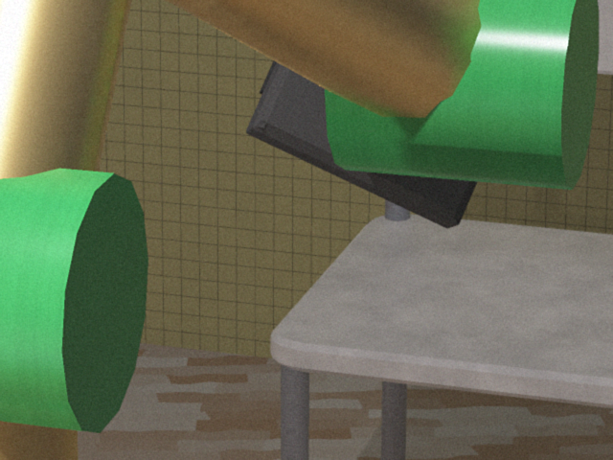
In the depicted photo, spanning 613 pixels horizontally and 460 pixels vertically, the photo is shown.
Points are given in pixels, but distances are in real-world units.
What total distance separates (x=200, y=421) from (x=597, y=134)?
646 mm

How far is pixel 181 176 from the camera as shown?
3.807 m

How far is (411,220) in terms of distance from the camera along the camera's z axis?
9.813 feet

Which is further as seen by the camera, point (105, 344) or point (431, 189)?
point (431, 189)

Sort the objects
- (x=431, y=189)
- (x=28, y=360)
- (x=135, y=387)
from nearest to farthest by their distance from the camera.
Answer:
(x=28, y=360), (x=431, y=189), (x=135, y=387)

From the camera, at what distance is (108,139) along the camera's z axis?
3.822m

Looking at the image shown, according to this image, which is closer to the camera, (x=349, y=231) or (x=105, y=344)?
(x=105, y=344)

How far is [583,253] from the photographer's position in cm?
289.3

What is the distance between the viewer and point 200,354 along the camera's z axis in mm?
3867

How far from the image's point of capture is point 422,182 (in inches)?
46.93

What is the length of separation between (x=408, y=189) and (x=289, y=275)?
261.7cm

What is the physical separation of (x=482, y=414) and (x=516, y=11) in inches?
105.14

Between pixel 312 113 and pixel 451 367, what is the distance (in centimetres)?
143.2

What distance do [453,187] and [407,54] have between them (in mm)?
200

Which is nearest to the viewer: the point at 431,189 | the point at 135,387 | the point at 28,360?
the point at 28,360

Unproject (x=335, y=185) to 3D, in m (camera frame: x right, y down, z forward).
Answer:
(0.040, -0.061, 3.743)

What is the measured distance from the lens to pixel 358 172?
1.189 meters

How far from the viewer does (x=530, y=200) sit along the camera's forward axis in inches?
144.38

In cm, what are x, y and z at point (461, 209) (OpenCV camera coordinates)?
(6.7, -0.9, 119.6)

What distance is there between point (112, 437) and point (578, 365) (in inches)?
44.34

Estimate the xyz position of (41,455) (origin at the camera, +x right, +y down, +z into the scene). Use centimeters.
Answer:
(-8.5, 7.2, 87.8)

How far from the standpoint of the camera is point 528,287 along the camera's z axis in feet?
9.168
